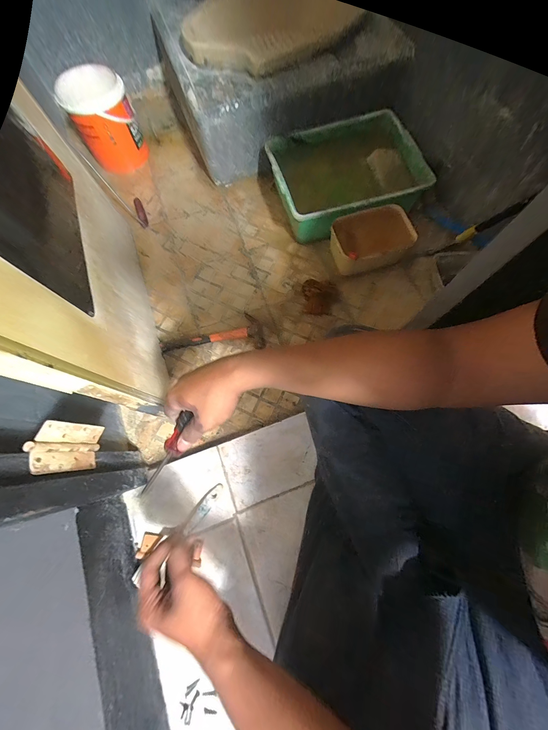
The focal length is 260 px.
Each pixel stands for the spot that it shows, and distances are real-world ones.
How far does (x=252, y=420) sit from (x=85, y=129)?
97.2cm

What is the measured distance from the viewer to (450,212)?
0.712m

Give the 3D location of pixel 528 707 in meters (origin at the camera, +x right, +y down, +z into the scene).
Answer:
(0.274, 0.369, 0.278)

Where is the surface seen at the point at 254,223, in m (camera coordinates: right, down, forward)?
(-0.060, -0.433, 0.788)

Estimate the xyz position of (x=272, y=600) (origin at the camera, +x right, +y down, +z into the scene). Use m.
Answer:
(-0.003, 0.436, 0.477)

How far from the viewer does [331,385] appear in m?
0.292

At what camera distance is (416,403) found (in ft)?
0.984

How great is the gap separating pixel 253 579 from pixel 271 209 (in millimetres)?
939

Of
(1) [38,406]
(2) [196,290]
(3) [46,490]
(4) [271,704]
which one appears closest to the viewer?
(4) [271,704]

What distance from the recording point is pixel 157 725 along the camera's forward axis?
0.410 m

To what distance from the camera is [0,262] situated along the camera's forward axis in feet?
0.903

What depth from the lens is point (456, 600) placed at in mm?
325

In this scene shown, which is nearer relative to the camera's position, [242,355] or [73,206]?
[242,355]

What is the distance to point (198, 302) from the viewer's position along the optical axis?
0.712 m

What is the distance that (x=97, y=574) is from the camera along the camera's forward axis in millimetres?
408

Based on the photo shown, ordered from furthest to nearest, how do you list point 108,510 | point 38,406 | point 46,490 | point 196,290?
1. point 196,290
2. point 108,510
3. point 38,406
4. point 46,490

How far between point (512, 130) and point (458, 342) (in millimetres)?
658

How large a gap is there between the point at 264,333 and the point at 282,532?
0.445 metres

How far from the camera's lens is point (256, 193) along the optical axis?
827 mm

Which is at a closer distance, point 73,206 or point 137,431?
point 73,206

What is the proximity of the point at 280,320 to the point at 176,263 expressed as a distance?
35.3 centimetres

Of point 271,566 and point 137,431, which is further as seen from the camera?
point 137,431

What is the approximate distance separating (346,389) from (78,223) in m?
0.567
